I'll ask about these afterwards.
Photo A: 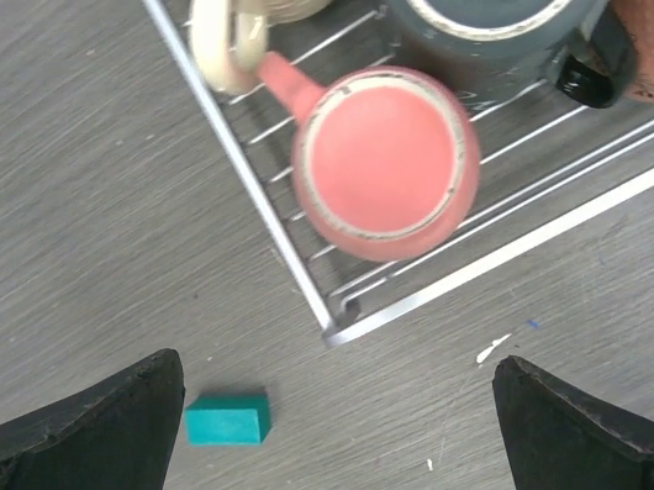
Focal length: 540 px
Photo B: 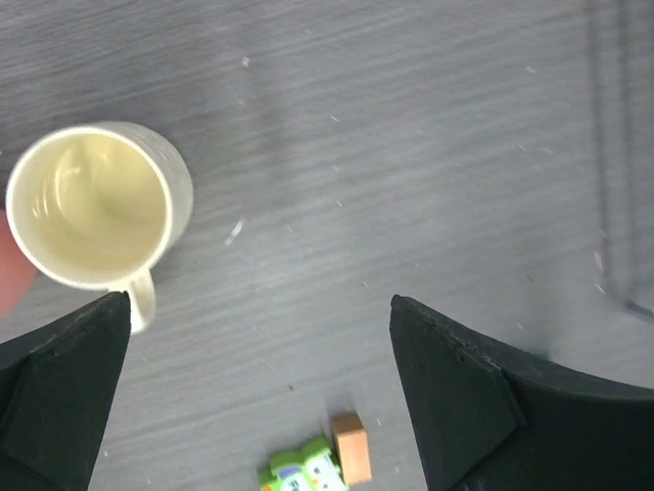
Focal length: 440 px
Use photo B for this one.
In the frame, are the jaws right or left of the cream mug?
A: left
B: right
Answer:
B: right
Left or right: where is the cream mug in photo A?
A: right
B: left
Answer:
B: left
